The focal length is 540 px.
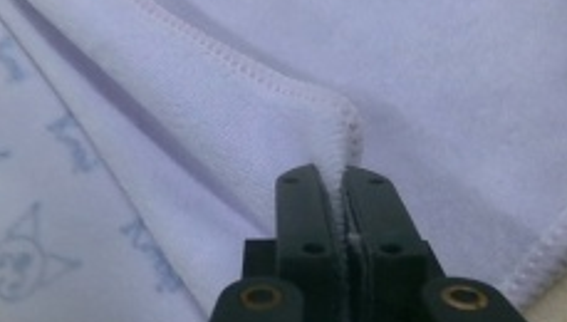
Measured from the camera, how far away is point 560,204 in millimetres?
113

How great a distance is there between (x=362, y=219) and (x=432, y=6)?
101mm

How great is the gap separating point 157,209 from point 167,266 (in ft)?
0.051

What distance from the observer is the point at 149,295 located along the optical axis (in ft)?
0.437

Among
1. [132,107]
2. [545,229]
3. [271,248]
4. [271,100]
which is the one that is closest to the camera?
[271,248]

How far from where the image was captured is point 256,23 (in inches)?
7.13

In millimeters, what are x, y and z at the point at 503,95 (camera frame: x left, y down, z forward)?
(-56, -17, 137)

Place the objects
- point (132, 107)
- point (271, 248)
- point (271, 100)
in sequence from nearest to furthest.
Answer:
point (271, 248) → point (271, 100) → point (132, 107)

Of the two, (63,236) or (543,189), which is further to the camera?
(63,236)

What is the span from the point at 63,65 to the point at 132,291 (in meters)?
0.084

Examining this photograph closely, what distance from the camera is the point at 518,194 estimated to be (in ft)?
0.388

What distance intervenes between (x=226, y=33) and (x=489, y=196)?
0.103 metres

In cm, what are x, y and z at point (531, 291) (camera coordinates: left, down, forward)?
(-5.0, 2.6, 10.7)

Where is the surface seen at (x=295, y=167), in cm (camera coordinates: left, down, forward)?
(-0.3, 0.1, 12.2)

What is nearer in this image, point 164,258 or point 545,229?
point 545,229

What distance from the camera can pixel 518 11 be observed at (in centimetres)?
15.2

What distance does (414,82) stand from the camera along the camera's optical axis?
0.152m

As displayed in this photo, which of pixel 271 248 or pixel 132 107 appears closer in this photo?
pixel 271 248

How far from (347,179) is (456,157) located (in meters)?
0.041

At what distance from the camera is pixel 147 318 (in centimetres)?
12.8

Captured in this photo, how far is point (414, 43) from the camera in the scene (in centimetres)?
16.1

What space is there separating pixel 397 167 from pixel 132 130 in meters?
0.079

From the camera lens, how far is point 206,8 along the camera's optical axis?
18.9 cm
